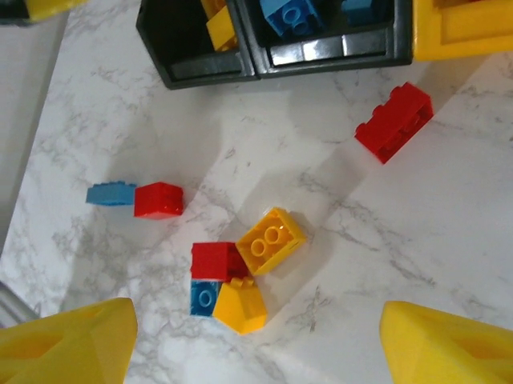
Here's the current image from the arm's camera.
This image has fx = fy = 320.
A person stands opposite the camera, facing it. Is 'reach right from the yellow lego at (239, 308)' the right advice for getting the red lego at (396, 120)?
no

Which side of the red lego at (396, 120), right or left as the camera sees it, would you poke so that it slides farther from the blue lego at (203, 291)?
left

